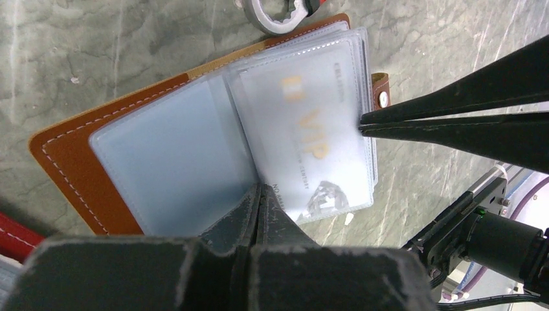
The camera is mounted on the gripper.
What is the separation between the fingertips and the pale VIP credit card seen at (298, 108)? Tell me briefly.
Distance is 4.8cm.

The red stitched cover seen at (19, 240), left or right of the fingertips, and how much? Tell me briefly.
Roughly 8.0cm to the left.

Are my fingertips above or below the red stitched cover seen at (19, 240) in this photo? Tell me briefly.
In the photo, the fingertips are above the red stitched cover seen at (19, 240).

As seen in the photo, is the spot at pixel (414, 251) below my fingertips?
Yes.

